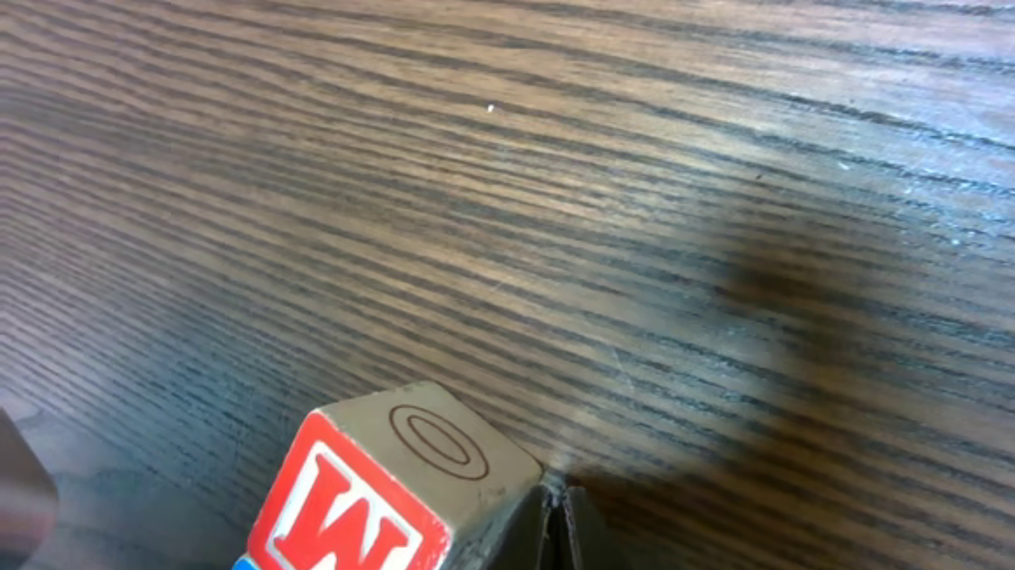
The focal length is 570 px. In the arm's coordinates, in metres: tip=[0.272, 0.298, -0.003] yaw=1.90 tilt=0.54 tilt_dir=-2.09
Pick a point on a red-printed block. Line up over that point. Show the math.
Red-printed block: at (401, 473)
Where the gripper would land: (566, 504)
Gap right in the image ≈ -0.015 m
Gap up in the image ≈ 0.011 m
Image right, in the arm's axes = (cos(yaw), sin(yaw)) = (cos(1.90), sin(1.90)) = (-0.323, 0.946)
Image up, in the arm's axes = (-sin(yaw), cos(yaw)) = (-0.946, -0.323)
Move = gap right × image right + gap up × image up = -0.015 × (-0.323, 0.946) + 0.011 × (-0.946, -0.323) = (-0.006, -0.018) m
Goal = tip + move = (0.272, 0.298) + (-0.006, -0.018) = (0.266, 0.280) m
Length of the move = √((-0.006)² + (-0.018)²) = 0.019 m
Lined up before the move (within 0.02 m)? 0.019 < 0.02, so yes
